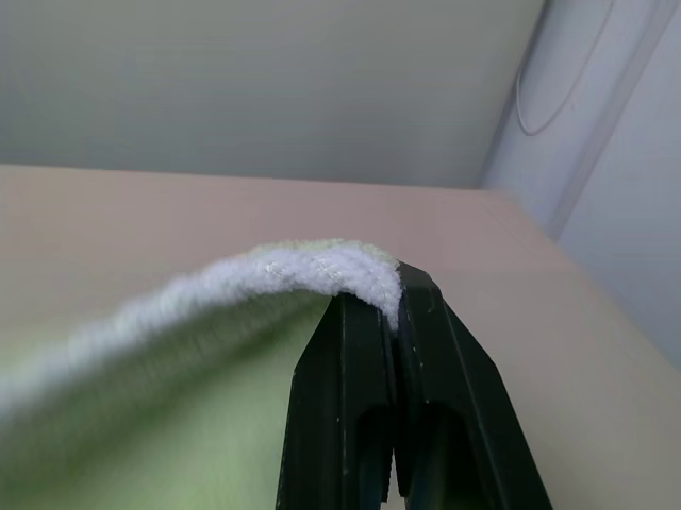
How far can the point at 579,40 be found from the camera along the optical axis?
64.9 centimetres

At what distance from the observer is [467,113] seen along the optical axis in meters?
0.821

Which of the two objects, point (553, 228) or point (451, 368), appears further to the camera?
point (553, 228)

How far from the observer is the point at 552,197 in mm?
731

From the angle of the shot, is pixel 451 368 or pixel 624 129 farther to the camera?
pixel 624 129

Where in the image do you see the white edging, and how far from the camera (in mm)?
(320,271), 82 mm

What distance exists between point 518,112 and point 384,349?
0.828m

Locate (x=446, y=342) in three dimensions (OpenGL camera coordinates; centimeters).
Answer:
(1.8, -1.4, -6.8)

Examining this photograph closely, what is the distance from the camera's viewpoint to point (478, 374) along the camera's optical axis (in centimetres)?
6.5

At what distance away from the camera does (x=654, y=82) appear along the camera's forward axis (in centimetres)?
55.4

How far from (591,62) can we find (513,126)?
0.175m

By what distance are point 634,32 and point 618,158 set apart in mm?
172

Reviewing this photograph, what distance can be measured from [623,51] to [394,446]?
74.0 centimetres

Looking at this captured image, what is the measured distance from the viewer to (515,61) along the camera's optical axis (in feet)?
2.555

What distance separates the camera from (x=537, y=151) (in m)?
0.748

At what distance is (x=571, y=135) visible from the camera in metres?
0.681

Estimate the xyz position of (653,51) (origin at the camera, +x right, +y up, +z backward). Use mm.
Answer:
(423, 271, -555)
